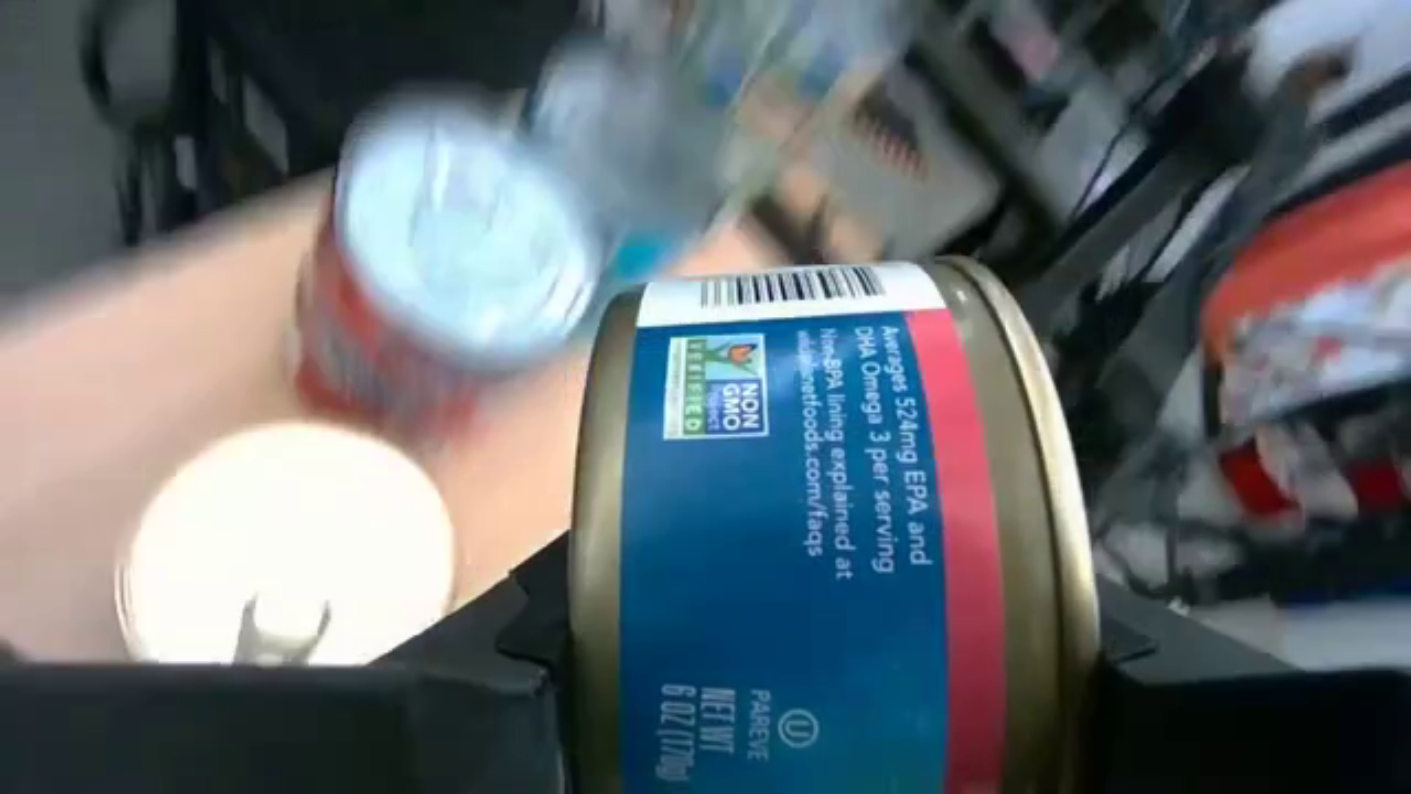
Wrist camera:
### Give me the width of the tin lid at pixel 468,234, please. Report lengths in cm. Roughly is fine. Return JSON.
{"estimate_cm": 9}

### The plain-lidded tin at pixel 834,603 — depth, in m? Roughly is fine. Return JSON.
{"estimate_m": 0.06}

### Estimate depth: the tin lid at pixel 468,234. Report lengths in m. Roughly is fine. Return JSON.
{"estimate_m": 0.23}

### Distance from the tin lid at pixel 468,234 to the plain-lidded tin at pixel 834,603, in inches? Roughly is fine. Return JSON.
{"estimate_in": 8}

